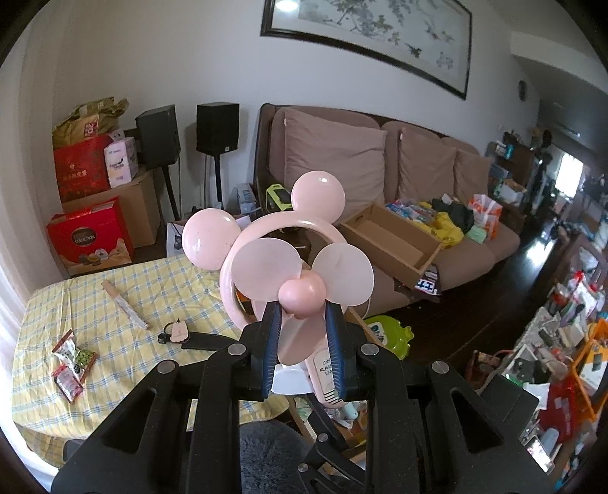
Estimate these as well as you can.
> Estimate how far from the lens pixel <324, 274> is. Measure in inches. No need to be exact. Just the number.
5
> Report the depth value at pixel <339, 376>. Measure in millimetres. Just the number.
71
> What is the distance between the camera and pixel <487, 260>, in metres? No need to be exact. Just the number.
1.00
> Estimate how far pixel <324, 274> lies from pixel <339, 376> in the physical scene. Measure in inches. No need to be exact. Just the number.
2
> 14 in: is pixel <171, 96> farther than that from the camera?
yes
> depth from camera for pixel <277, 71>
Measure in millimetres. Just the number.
925
